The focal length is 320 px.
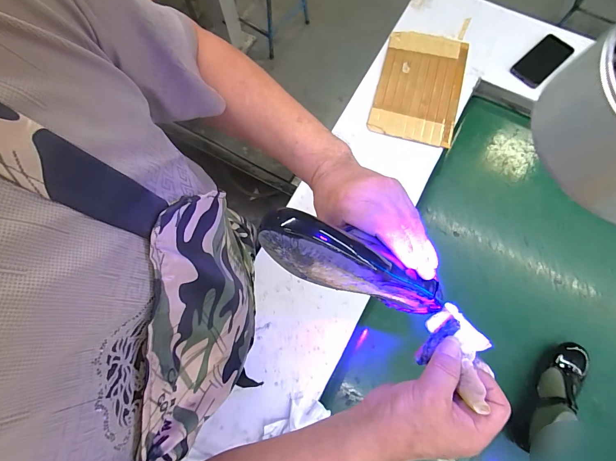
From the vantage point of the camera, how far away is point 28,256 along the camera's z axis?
146 mm

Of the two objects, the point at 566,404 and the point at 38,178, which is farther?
the point at 566,404

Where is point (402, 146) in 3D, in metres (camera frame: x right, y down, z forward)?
(0.222, -0.196, 0.751)

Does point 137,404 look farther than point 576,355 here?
No

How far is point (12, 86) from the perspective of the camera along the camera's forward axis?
0.151 metres

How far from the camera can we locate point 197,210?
0.245m

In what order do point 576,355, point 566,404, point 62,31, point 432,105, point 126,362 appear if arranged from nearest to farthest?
point 62,31
point 126,362
point 566,404
point 576,355
point 432,105

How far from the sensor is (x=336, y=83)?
86.13 inches

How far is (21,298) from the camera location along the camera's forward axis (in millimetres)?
142

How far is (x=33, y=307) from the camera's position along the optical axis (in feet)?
0.481

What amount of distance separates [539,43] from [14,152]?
3.531 ft

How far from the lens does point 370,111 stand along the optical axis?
77.1cm

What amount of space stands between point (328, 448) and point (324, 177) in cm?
25.7

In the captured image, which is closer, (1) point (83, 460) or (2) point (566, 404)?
(1) point (83, 460)

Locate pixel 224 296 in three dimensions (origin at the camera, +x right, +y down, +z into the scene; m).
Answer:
(-0.076, 0.060, 0.293)

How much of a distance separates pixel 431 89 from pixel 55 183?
2.713 feet

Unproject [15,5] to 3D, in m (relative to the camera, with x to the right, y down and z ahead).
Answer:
(-0.138, -0.106, 0.151)

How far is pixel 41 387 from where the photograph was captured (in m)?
0.155

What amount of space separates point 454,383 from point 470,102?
79.7 cm

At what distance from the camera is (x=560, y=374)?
2.013 ft

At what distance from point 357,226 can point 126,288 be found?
185 mm

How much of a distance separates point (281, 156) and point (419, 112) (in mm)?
536

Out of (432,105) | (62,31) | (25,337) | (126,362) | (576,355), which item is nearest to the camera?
(25,337)
